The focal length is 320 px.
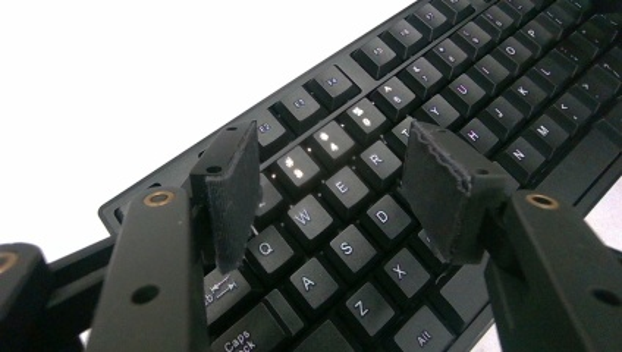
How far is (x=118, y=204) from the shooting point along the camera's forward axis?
118 mm

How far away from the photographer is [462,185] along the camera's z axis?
7.4cm

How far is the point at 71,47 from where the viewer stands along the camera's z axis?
6.52 inches

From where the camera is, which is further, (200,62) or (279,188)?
(200,62)

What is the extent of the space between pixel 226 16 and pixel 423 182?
151 millimetres

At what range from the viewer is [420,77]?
146 mm

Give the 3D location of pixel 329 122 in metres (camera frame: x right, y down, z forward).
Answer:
(0.008, -0.023, 0.135)

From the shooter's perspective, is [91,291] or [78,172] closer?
[91,291]

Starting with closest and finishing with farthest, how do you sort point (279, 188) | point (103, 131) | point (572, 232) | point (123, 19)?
point (572, 232), point (279, 188), point (103, 131), point (123, 19)

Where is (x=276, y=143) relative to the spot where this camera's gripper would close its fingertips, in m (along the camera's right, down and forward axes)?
(-0.019, -0.009, 0.024)

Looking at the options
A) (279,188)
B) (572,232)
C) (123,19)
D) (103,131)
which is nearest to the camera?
(572,232)

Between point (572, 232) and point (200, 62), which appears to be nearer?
point (572, 232)

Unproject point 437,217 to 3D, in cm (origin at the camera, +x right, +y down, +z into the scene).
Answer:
(3.4, 1.1, 8.6)

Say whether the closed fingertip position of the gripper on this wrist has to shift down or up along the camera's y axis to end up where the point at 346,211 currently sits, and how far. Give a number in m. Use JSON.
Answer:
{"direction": "down", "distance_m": 0.018}

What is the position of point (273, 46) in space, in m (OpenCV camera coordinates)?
(-0.021, -0.071, 0.175)

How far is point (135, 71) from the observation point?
0.533 feet

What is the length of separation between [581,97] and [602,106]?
11 millimetres

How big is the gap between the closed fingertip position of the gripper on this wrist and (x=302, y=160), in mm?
22

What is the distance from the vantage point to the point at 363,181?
0.420ft

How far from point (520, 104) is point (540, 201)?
0.099 meters

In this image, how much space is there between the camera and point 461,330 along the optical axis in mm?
113

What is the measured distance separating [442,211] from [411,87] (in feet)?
0.273

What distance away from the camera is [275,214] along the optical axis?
0.122 m

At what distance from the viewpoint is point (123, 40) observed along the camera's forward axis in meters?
0.169

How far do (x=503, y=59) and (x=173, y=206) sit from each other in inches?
6.47

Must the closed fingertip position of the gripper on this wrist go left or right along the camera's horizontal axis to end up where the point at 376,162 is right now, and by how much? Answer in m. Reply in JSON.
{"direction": "right", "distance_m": 0.022}

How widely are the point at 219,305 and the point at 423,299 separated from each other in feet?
0.241
